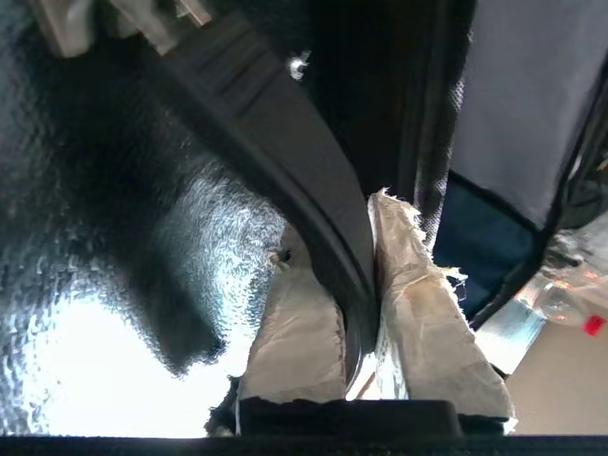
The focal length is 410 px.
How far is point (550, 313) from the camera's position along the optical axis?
568 mm

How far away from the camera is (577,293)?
0.55 metres

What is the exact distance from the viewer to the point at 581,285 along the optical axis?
536 millimetres

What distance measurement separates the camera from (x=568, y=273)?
0.53 meters

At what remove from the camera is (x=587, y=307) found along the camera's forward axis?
1.832 ft

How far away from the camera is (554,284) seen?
1.775ft

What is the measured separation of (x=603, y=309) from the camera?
0.57 meters
